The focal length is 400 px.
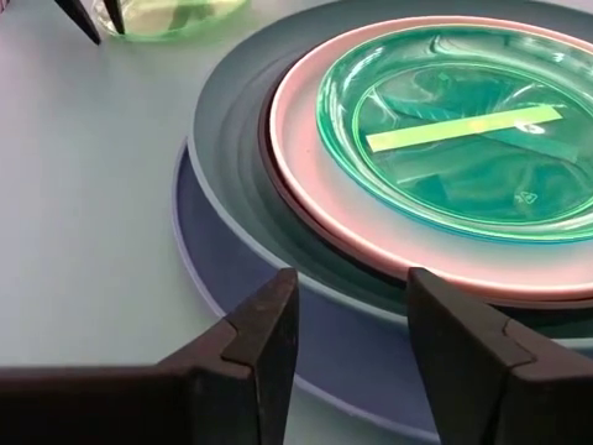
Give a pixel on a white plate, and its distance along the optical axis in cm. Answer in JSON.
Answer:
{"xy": [329, 211], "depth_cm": 15.4}

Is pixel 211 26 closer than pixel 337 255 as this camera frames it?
No

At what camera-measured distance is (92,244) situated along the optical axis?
7.68 inches

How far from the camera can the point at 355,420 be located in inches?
5.29

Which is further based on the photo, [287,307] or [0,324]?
[0,324]

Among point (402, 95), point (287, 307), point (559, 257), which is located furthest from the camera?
point (402, 95)

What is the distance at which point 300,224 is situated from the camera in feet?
0.519

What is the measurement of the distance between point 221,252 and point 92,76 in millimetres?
213

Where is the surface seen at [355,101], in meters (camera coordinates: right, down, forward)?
(0.029, -0.059, 0.196)

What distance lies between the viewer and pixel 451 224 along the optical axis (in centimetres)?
14.3

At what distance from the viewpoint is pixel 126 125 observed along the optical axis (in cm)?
25.4

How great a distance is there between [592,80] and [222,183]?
0.188 meters

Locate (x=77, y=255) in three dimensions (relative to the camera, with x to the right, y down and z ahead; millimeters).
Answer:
(-102, 15, 192)

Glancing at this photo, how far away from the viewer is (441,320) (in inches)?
3.19

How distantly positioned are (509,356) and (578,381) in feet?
0.048

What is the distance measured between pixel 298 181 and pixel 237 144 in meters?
0.047

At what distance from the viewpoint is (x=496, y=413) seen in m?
0.063

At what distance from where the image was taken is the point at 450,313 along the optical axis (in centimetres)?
7.7
